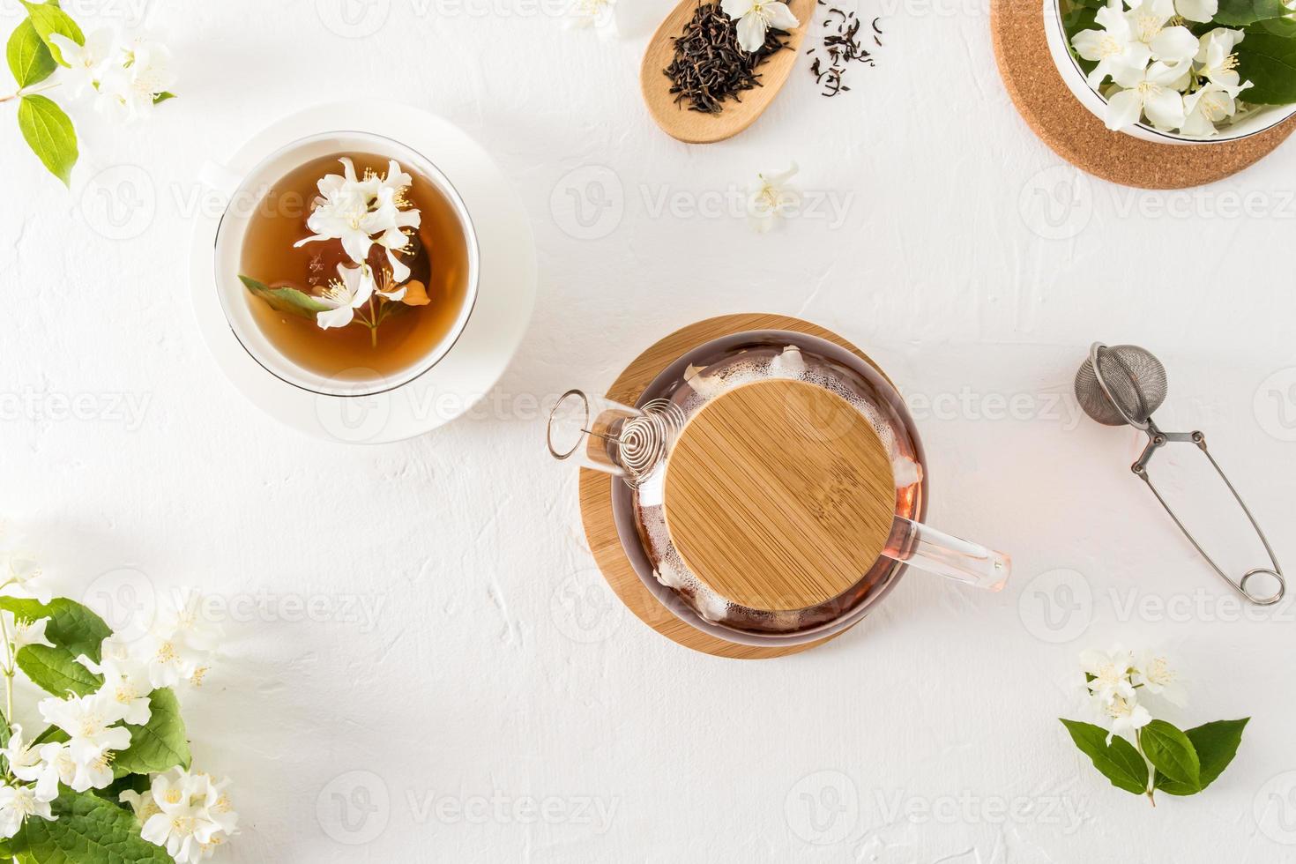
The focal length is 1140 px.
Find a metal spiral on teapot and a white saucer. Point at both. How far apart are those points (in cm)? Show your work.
Metal spiral on teapot: at (614, 433), depth ≈ 47.0 cm
White saucer: at (484, 320), depth ≈ 50.7 cm
Gap across the image ≈ 7.7 cm
Depth gap = 50.7 - 47.0 = 3.7 cm
Total distance = sqrt(gap across the image^2 + depth gap^2) = sqrt(7.7^2 + 3.7^2) = 8.5 cm
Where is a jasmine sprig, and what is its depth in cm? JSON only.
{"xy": [1150, 734], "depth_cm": 54.1}
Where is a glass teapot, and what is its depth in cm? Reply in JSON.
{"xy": [769, 486], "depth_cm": 43.2}
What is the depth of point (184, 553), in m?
0.560
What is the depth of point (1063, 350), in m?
0.559
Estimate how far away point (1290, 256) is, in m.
0.561
